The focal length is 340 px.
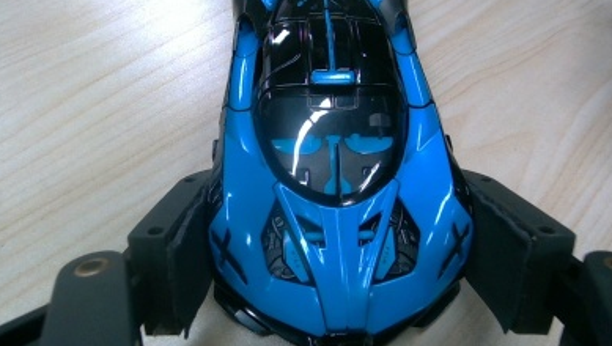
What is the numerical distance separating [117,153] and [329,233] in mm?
90

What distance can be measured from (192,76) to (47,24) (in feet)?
0.267

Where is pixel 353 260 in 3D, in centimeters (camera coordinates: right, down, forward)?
(1.0, 1.8, 7.2)

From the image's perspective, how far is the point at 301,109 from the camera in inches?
3.21

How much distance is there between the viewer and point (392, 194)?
0.077 m

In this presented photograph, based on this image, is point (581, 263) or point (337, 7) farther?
point (337, 7)

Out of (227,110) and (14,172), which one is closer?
(227,110)

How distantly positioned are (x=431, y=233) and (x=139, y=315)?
0.061 m

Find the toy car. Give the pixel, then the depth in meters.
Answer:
(332, 176), 0.078 meters

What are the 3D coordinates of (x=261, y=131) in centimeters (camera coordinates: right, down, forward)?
(-1.1, -1.0, 8.2)

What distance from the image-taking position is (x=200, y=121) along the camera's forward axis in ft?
0.424

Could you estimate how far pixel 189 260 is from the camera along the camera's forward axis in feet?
0.232

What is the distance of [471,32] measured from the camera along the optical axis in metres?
0.157

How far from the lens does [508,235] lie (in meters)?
0.069

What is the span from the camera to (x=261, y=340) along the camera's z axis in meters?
0.093

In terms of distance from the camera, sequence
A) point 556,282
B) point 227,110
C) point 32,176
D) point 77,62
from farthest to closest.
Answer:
point 77,62 → point 32,176 → point 227,110 → point 556,282

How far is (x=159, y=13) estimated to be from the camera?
0.161m

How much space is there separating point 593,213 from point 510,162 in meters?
0.029
